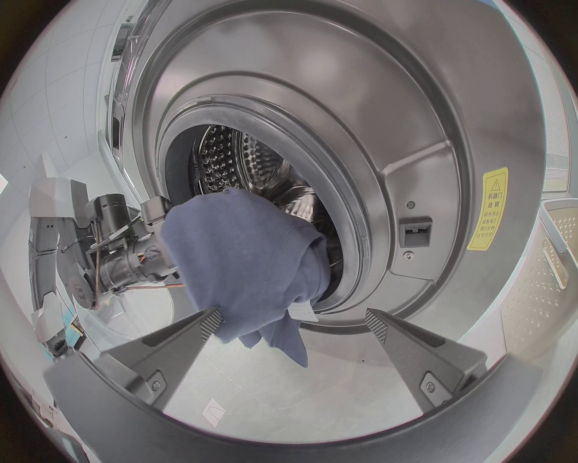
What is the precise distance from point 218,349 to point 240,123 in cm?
80.0

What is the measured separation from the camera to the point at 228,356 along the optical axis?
50.6 cm

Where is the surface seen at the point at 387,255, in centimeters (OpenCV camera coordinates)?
(7.5, 1.9, 10.8)

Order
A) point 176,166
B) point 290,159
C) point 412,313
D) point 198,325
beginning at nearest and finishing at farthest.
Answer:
point 198,325, point 290,159, point 412,313, point 176,166

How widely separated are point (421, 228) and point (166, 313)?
50.5 cm

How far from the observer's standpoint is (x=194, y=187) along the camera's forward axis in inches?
10.20

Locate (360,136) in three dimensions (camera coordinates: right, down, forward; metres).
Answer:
(0.038, -0.051, 0.072)

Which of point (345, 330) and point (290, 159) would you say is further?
point (345, 330)

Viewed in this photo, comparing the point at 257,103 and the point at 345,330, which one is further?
the point at 345,330

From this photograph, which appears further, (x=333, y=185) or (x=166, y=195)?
(x=166, y=195)

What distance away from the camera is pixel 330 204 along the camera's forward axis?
103mm

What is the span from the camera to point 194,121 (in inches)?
4.00

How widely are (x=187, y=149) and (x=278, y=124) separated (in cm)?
17.4

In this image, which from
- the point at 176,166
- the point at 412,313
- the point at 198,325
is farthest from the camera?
the point at 176,166

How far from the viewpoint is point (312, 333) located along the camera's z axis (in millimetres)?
303

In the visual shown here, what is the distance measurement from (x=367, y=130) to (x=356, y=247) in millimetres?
80

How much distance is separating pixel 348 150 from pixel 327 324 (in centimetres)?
27.2

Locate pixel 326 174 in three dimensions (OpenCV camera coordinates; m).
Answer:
(0.022, -0.034, 0.092)

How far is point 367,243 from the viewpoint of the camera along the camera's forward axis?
0.355 ft

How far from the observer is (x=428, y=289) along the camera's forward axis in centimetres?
10.3

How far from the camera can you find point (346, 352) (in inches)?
12.10

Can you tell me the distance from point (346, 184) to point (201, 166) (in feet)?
0.820

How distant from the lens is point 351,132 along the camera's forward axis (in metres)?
0.073
